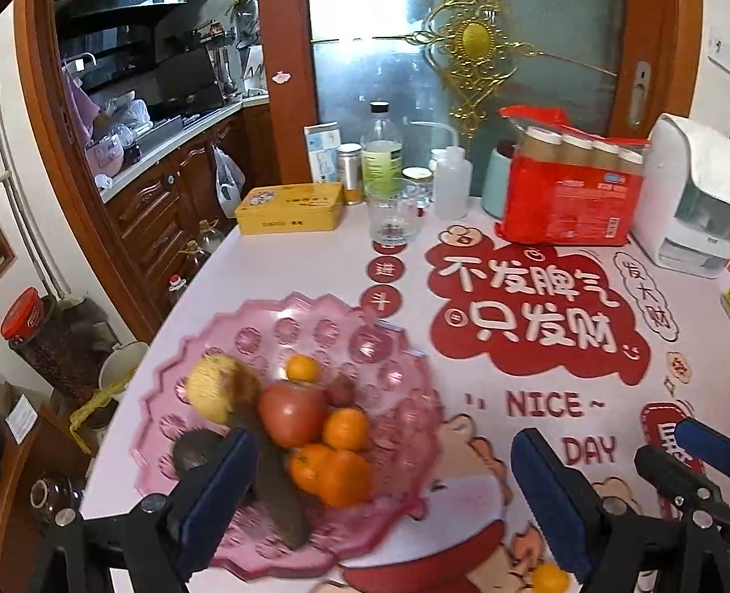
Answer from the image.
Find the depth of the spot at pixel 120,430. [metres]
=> 0.324 metres.
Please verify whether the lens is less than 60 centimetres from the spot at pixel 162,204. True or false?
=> False.
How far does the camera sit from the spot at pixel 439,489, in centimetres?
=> 27.2 centimetres.
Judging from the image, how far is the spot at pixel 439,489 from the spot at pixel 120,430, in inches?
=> 14.6 inches.
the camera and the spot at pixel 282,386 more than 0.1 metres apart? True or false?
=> True.
